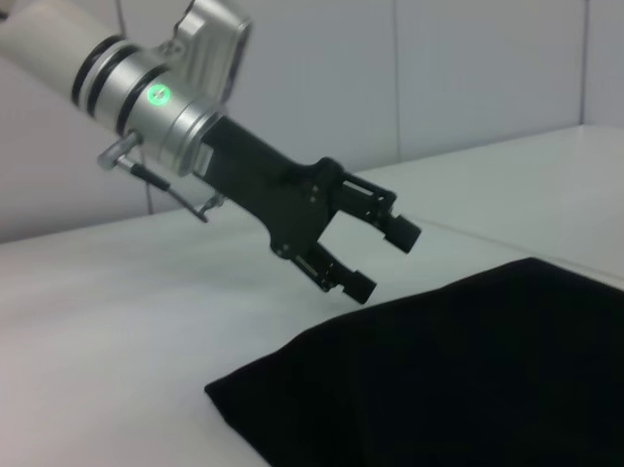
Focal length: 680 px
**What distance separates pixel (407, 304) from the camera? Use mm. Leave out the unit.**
507

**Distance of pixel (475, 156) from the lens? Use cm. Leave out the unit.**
105.0

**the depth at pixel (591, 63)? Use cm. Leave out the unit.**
117.2

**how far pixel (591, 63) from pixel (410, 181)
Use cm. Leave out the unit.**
48.6

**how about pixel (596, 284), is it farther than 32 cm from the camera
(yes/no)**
yes

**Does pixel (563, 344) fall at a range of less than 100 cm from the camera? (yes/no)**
yes

